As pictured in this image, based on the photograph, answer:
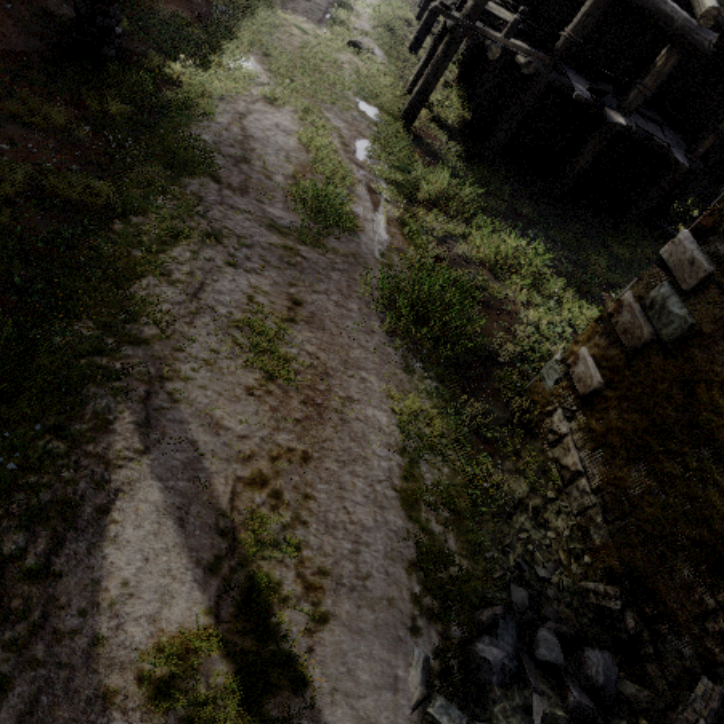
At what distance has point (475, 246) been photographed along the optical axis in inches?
416

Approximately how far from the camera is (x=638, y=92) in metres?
12.7

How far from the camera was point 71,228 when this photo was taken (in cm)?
640

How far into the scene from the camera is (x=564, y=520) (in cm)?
624

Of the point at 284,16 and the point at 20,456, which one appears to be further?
the point at 284,16

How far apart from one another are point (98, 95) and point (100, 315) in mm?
5463

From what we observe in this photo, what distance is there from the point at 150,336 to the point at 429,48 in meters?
13.5

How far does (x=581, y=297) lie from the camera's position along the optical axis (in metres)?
11.5

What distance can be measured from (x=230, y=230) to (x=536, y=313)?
18.9ft

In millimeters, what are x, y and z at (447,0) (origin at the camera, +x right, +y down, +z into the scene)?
(2444, -10365, 14778)

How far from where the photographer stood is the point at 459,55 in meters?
20.4

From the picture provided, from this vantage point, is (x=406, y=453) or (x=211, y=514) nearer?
(x=211, y=514)

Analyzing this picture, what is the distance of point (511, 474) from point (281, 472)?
3.05m

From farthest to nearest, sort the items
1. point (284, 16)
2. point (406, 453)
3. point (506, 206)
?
point (284, 16)
point (506, 206)
point (406, 453)

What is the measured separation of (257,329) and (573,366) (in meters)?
4.10

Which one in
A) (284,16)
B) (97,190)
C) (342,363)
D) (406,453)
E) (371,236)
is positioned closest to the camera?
(406,453)

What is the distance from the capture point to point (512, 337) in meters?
8.72

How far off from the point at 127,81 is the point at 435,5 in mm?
7354

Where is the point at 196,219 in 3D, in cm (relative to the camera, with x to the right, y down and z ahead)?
(-234, -202, 728)

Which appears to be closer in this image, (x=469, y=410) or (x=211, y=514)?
(x=211, y=514)

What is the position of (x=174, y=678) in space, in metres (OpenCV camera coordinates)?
(-1.29, 2.17, 3.52)

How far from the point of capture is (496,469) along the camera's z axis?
6.40m

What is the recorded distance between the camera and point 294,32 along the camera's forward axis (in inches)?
582
